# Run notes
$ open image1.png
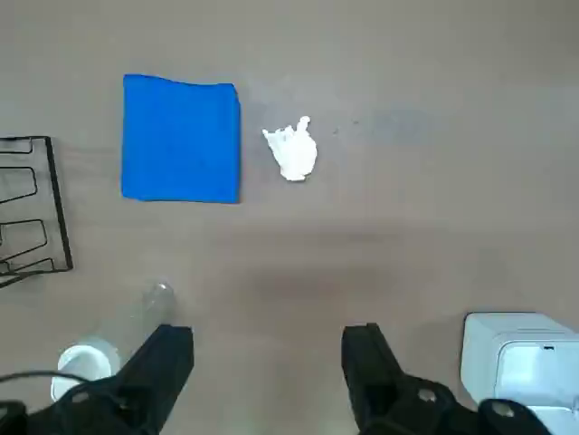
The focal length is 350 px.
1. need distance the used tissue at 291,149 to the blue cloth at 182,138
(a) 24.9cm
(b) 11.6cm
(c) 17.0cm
c
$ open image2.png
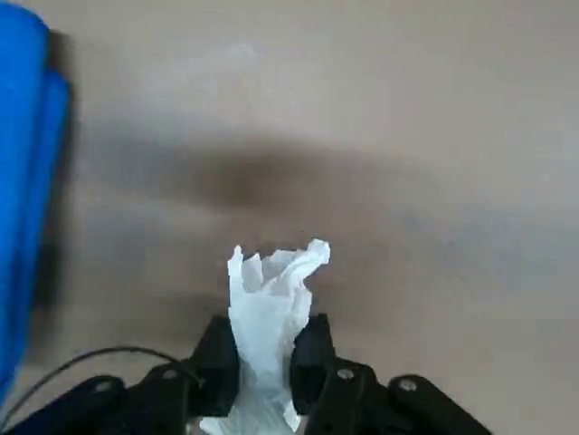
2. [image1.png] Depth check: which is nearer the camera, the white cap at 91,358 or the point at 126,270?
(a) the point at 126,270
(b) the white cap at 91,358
b
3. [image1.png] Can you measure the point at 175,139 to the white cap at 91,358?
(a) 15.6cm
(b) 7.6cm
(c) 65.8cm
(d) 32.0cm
d
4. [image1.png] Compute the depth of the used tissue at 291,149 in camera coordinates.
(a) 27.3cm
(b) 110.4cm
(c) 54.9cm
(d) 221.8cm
c
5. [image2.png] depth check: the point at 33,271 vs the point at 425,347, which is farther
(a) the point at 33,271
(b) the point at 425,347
b
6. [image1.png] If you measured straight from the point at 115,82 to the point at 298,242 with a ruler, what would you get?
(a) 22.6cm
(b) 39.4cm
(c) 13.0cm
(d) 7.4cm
b
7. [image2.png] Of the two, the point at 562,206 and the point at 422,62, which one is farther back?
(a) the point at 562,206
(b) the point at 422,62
a
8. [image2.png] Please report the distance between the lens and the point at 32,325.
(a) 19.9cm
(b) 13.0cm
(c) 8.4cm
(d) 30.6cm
a
